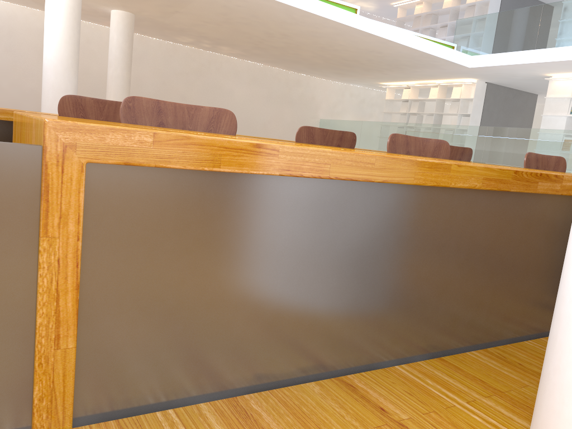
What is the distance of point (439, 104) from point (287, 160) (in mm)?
11826

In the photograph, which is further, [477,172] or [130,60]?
[130,60]

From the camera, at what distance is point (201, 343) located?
0.76 meters

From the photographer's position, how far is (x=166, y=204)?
0.69 meters

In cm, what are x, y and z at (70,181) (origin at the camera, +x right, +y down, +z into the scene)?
(-27, -4, 62)

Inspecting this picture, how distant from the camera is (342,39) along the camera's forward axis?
9037mm

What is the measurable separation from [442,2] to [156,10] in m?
7.17

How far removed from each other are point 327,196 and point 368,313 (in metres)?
0.25

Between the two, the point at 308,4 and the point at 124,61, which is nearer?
the point at 308,4

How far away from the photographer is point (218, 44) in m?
11.0

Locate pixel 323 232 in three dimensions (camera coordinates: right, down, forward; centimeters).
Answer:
(6, 3, 85)

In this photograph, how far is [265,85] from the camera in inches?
501

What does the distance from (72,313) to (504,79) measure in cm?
1117

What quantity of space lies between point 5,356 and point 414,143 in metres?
1.90

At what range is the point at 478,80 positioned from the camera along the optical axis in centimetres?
1075

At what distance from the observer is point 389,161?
879 mm

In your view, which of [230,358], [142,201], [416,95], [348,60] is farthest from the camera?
[416,95]

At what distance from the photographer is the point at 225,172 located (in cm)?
73

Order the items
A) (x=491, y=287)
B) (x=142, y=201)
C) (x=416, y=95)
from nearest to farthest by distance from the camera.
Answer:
1. (x=142, y=201)
2. (x=491, y=287)
3. (x=416, y=95)

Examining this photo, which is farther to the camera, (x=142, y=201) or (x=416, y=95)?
(x=416, y=95)

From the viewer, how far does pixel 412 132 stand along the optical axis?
166 inches

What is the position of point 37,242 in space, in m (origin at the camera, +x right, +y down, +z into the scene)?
(-0.31, 0.03, 0.62)

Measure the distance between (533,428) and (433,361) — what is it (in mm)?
296
